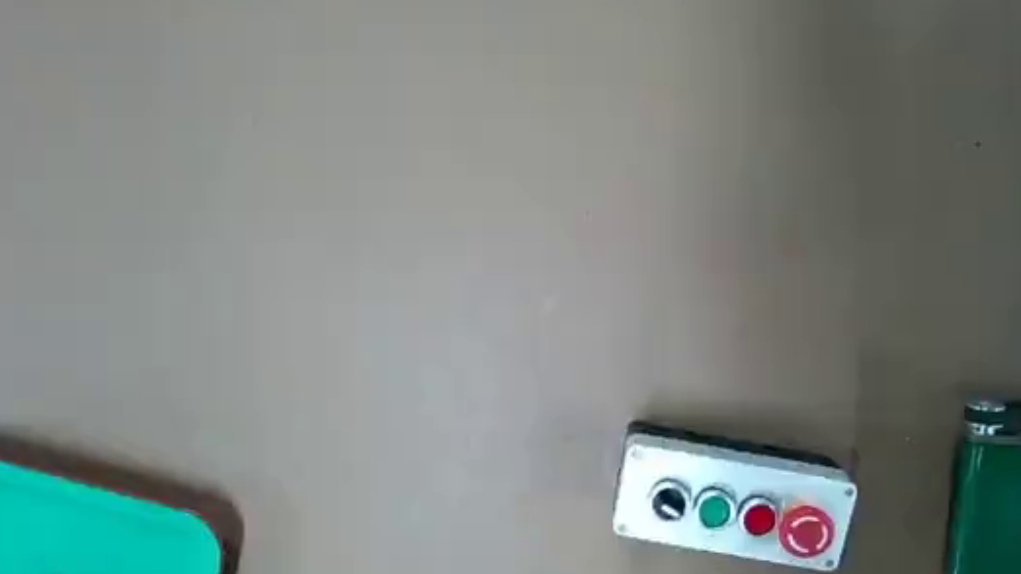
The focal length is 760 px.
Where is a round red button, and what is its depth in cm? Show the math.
Pixel: (809, 528)
Opposite edges: (779, 532), (834, 532)
Size in pixels = 834 - 779 = 55 px
Actual size ≈ 3.9 cm
Depth = focal length * actual size / size in pixels = 760 * 3.9 / 55 = 53.9 cm
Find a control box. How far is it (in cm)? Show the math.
Pixel: (695, 492)
Opposite edges: (620, 477), (851, 519)
Size in pixels = sqrt((851 - 620)^2 + (519 - 477)^2) = 235 px
Actual size ≈ 17.2 cm
Depth = focal length * actual size / size in pixels = 760 * 17.2 / 235 = 55.6 cm
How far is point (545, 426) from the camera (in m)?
0.614
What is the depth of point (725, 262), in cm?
58.6
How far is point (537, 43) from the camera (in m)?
0.556
